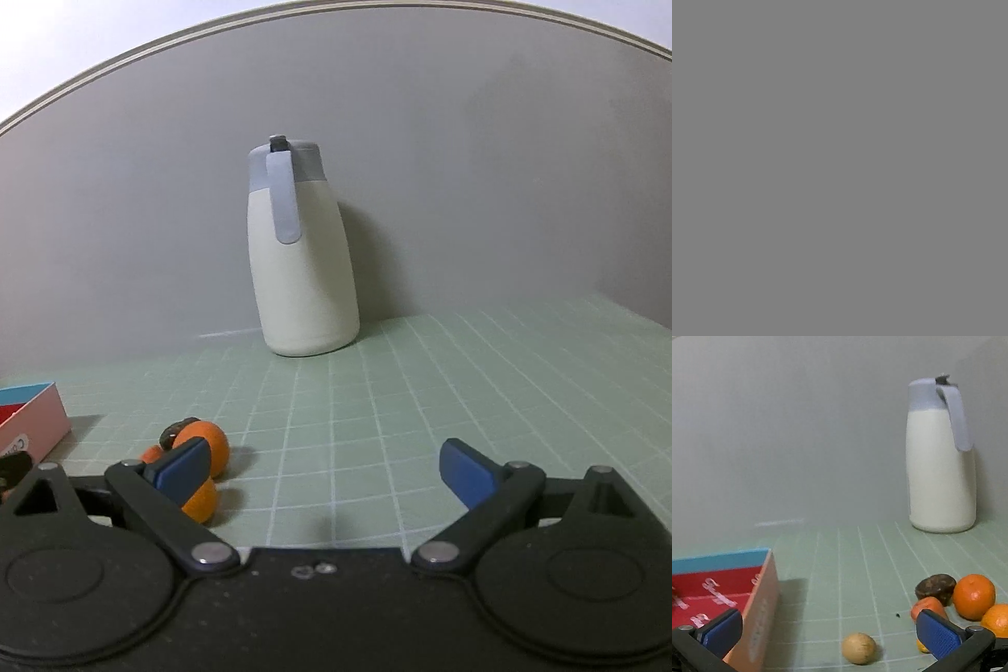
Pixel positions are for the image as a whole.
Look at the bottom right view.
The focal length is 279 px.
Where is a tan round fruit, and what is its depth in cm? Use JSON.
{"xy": [859, 648], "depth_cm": 20.1}
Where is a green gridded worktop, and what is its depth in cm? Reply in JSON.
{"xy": [849, 555], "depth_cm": 42.4}
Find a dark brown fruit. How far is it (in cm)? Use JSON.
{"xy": [935, 586], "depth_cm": 26.0}
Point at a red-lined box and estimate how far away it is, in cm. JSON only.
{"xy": [681, 596], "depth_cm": 33.8}
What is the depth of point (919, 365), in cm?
47.5
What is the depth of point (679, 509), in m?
0.608
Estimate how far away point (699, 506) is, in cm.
60.4
